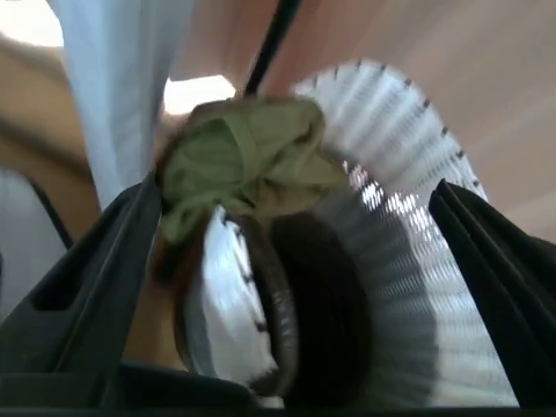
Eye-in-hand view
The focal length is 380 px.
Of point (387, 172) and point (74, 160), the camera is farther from point (74, 160).
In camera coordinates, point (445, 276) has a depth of 51.1 centimeters.
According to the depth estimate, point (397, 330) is 57.2 centimeters from the camera.
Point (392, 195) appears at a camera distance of 57.2 centimeters.
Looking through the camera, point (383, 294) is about 60.5 centimeters away.
